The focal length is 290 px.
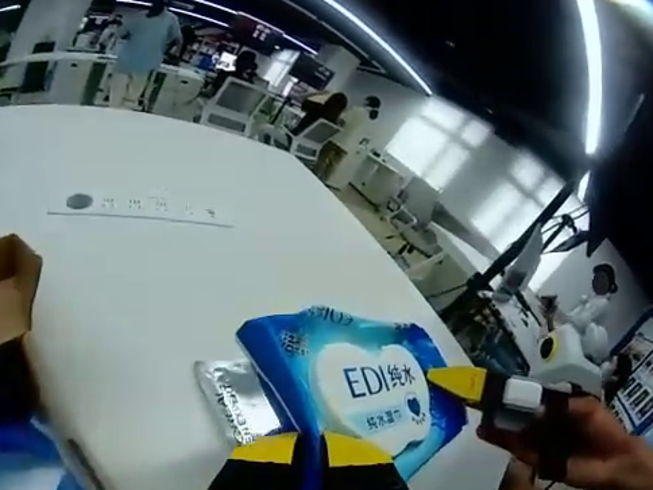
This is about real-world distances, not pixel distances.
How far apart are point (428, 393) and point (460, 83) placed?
4924mm

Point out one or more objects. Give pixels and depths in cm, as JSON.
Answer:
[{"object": "white table", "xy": [165, 288], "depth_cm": 26.2}, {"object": "small foil sachet", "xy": [238, 400], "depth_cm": 20.9}, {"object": "blue wipes pack", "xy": [352, 385], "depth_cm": 12.9}]

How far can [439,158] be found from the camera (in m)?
4.181

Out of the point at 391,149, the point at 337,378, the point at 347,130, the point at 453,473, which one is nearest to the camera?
the point at 337,378

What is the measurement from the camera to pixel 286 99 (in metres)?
2.872

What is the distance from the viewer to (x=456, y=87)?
382.4cm

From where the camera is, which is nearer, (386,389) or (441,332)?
(386,389)

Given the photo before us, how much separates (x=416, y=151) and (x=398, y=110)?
36.47 inches

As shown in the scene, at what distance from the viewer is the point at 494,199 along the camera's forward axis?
3.639 m

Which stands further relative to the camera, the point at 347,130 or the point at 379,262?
the point at 347,130

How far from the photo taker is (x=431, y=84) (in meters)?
4.223

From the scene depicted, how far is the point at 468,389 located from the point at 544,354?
0.111 metres

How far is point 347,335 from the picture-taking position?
0.152 meters

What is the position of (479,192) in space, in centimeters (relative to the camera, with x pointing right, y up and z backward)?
(227.1, 87.7, -378.1)

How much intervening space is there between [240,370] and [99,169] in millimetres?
410

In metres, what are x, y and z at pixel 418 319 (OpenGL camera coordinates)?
(0.189, -0.145, -0.541)

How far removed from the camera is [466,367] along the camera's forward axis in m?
0.182

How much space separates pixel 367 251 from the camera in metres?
0.664
